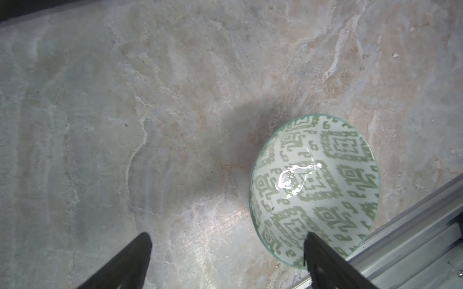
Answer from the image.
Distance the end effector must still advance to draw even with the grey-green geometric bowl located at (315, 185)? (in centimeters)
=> 8 cm
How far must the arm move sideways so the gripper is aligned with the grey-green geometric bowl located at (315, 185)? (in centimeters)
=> Right: 10 cm
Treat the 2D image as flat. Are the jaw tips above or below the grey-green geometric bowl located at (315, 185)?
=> Below
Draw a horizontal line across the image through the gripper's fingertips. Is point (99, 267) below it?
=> Yes
